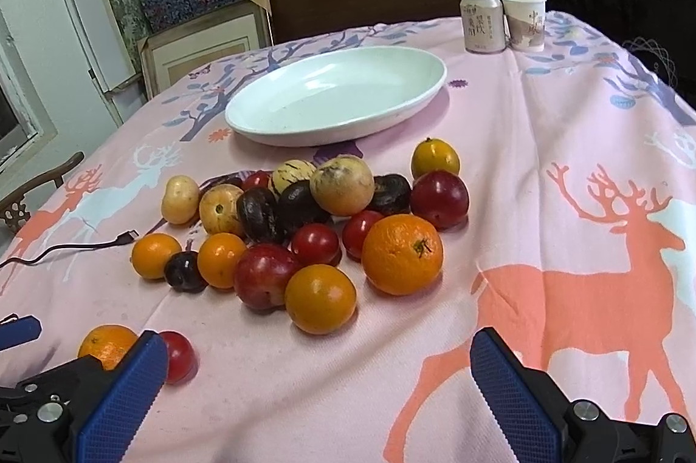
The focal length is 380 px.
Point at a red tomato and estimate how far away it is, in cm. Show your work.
Position in the image: (357, 227)
Opposite edges: (346, 252), (370, 210)
Size in pixels = √((370 - 346)² + (252 - 210)²) = 48 px
Physical size ≈ 3.1 cm
Depth = focal length × physical size / size in pixels = 380 × 3.1 / 48 = 24.5 cm
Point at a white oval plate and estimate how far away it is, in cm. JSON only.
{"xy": [351, 93], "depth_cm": 43.3}
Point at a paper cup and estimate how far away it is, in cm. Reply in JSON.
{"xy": [523, 8], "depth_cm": 40.8}
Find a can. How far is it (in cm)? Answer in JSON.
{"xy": [482, 17], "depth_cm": 43.6}
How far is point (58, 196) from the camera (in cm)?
44.7
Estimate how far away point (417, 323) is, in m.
0.19
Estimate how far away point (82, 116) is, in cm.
125.7
